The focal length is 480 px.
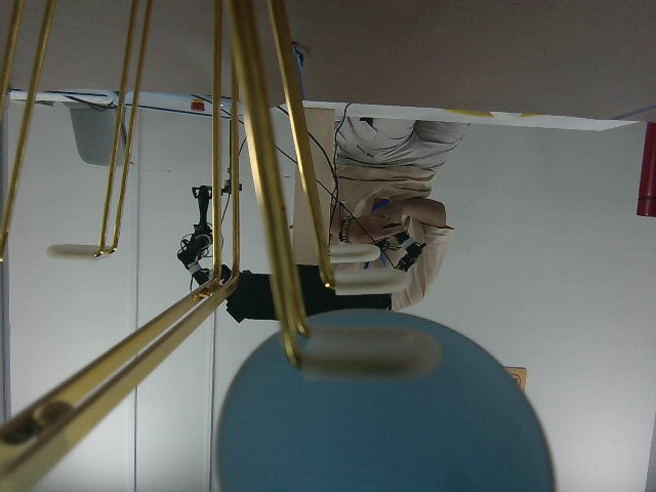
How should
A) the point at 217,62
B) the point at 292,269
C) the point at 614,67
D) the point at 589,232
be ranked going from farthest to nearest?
1. the point at 589,232
2. the point at 614,67
3. the point at 217,62
4. the point at 292,269

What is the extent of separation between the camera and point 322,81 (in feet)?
1.65

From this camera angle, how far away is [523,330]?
256.0 centimetres

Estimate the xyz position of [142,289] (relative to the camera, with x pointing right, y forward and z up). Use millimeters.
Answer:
(-993, 2556, -224)

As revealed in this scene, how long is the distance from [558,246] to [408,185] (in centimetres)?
134.1

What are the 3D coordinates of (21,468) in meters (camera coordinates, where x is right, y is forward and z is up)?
(-0.065, 0.100, -0.047)

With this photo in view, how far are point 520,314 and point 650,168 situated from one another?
1.95 m

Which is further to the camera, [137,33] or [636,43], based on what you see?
[137,33]

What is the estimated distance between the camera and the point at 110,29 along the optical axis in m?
0.37

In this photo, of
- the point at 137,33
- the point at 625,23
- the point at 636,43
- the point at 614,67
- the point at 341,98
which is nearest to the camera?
the point at 625,23

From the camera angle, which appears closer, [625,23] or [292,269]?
[292,269]

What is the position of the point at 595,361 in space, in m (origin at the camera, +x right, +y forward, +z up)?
(1.446, 2.570, -0.614)

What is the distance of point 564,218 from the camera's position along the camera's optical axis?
248.0 centimetres

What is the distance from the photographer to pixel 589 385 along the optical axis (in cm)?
258.9

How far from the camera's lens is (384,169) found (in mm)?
1536

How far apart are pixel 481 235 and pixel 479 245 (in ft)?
0.18

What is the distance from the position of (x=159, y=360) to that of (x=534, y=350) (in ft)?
9.01

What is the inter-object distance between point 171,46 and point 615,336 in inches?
110.11

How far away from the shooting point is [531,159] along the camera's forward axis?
2.45 meters

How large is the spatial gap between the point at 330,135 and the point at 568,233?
1.81 m

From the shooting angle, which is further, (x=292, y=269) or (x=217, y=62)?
(x=217, y=62)

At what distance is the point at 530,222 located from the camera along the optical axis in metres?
2.48

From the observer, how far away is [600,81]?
0.45 metres
